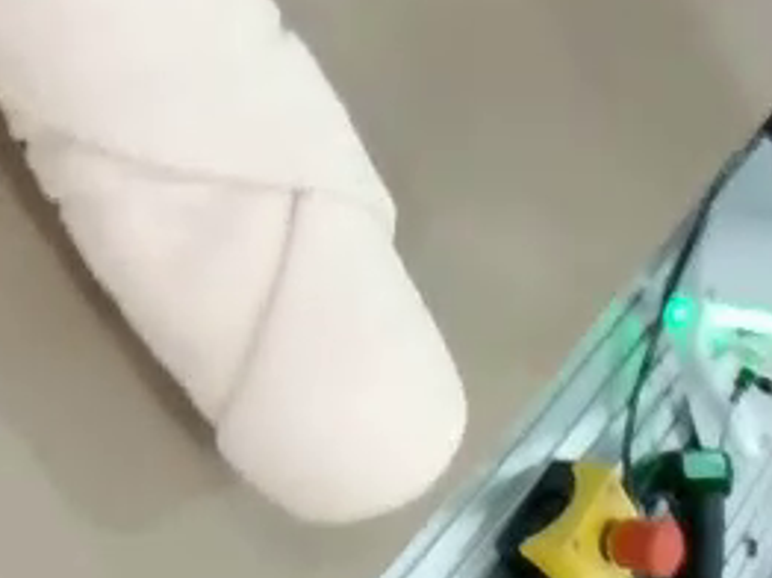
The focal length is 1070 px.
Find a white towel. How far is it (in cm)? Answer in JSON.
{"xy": [193, 143], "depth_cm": 26.0}
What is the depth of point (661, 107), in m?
0.507
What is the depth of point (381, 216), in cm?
30.1
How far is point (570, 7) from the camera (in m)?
0.451
